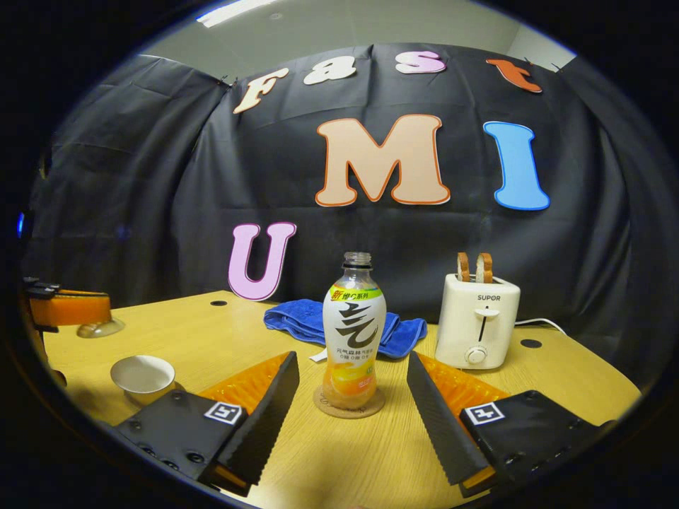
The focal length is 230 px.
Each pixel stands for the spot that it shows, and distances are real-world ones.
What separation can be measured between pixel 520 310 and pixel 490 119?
0.656 m

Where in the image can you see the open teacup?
(143,375)

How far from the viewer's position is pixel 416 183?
0.555m

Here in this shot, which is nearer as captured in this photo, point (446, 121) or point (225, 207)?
point (446, 121)

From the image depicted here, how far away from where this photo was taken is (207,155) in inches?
34.66

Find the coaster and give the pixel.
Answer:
(349,409)

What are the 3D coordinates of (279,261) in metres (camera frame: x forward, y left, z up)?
(0.731, 0.201, -0.024)

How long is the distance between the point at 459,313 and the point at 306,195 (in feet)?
1.925

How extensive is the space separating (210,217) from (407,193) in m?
0.809

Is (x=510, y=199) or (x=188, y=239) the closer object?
(x=510, y=199)

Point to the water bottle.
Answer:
(353, 332)

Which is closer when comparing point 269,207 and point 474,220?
point 474,220

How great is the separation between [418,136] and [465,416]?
2.236ft

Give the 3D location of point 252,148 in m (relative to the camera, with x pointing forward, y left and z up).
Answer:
(0.806, 0.375, 0.503)

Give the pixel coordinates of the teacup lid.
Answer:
(100, 328)

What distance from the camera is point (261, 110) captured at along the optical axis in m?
0.780

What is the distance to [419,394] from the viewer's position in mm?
103

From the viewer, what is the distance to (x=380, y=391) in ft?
0.853

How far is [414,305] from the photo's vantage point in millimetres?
597

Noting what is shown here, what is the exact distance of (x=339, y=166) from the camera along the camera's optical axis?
0.610 m

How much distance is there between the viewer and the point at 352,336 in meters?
0.204
